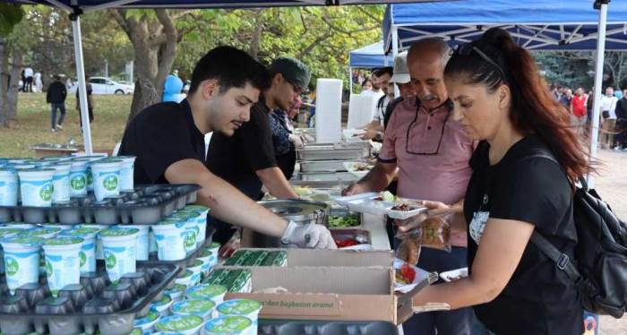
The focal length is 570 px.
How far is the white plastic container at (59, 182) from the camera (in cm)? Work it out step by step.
Endpoints: (57, 162), (58, 203)
True span ≈ 11.2 cm
Span in pixels = √((58 - 57)² + (203 - 162)²) = 41 px
Depth = focal length × true span / span in pixels = 570 × 11.2 / 41 = 155.7 cm
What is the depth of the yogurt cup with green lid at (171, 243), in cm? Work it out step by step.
Endpoints: (169, 220), (169, 261)
True span ≈ 10.7 cm
Span in pixels = 261 - 220 = 41 px
Depth = focal length × true span / span in pixels = 570 × 10.7 / 41 = 148.8 cm
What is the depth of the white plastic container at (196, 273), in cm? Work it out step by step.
Endpoints: (196, 258), (196, 283)
True span ≈ 6.9 cm
Span in pixels = 283 - 258 = 25 px
Depth = focal length × true span / span in pixels = 570 × 6.9 / 25 = 157.3 cm
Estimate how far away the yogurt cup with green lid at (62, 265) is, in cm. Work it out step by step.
Endpoints: (55, 237), (55, 295)
True span ≈ 12.8 cm
Span in pixels = 295 - 237 = 58 px
Depth = focal length × true span / span in pixels = 570 × 12.8 / 58 = 125.8 cm
